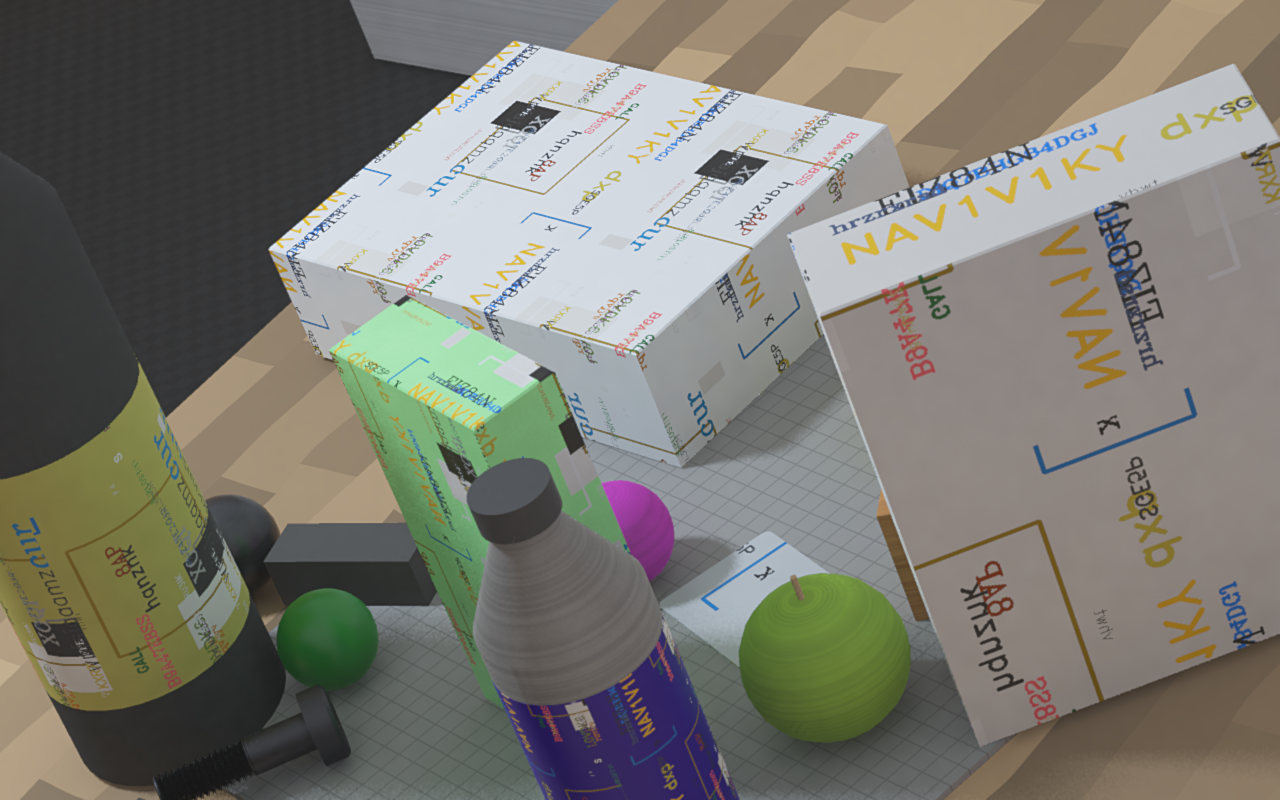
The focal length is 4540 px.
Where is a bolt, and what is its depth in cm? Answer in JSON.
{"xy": [263, 750], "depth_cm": 172.5}
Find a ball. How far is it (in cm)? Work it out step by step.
Position in the image: (327, 639)
Edge pixels: (304, 594), (349, 684)
Apparent span = sqrt((349 - 304)^2 + (684 - 594)^2) = 101 px
Actual span ≈ 3.9 cm
Depth = focal length * actual span / apparent span = 4540 * 3.9 / 101 = 175.3 cm
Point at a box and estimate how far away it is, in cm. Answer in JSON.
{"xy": [599, 235], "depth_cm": 186.4}
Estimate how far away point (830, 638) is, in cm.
161.6
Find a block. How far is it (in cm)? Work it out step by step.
Position in the image: (351, 563)
Edge pixels: (350, 523), (350, 593)
Apparent span = 593 - 523 = 70 px
Actual span ≈ 2.9 cm
Depth = focal length * actual span / apparent span = 4540 * 2.9 / 70 = 188.1 cm
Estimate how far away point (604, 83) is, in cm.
196.1
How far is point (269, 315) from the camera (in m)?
3.523
